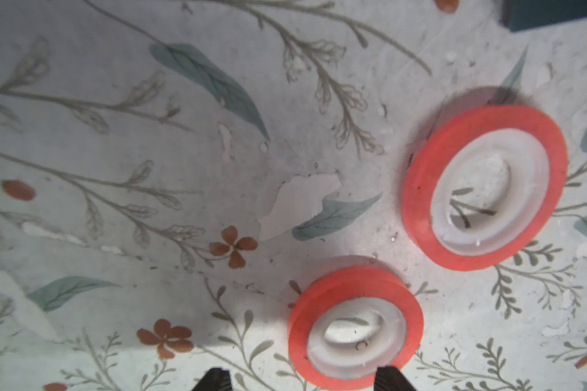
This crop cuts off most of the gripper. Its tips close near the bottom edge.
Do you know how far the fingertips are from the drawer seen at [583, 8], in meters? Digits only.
0.13
